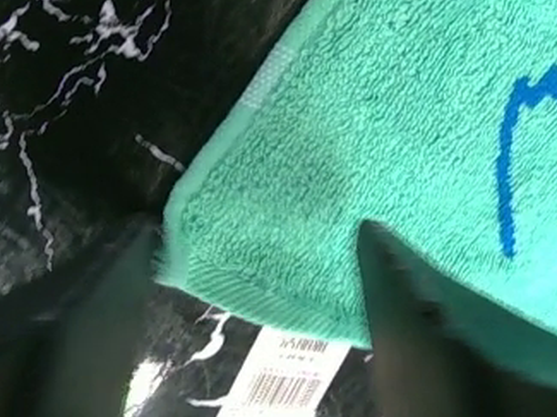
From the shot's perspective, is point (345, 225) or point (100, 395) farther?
point (345, 225)

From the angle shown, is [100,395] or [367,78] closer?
[100,395]

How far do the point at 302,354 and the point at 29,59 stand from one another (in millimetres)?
110

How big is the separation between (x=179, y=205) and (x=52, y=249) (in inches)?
1.16

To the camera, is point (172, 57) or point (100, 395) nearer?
point (100, 395)

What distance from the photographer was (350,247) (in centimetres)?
17.3

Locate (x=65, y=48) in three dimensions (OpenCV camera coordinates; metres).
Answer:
(-0.041, -0.031, 0.125)

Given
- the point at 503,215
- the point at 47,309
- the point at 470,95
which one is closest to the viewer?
the point at 47,309

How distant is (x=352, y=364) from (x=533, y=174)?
0.07m

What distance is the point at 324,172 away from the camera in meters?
0.16

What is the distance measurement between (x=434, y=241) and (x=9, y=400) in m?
0.13

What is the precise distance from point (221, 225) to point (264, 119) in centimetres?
2.8

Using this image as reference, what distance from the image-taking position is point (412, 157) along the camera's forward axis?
6.45 inches

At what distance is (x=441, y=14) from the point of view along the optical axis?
144mm

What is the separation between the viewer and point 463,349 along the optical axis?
81 millimetres

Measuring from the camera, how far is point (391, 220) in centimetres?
17.3

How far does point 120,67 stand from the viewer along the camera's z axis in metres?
0.13

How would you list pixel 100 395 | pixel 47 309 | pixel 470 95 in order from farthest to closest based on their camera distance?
pixel 470 95 > pixel 100 395 > pixel 47 309

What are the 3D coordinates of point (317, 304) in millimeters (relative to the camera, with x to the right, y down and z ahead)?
(10, 25, 180)

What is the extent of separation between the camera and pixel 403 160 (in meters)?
0.16

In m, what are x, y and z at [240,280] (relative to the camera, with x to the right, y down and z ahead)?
(-0.009, 0.018, 0.168)

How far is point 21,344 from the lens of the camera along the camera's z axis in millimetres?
79

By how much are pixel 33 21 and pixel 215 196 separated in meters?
0.06
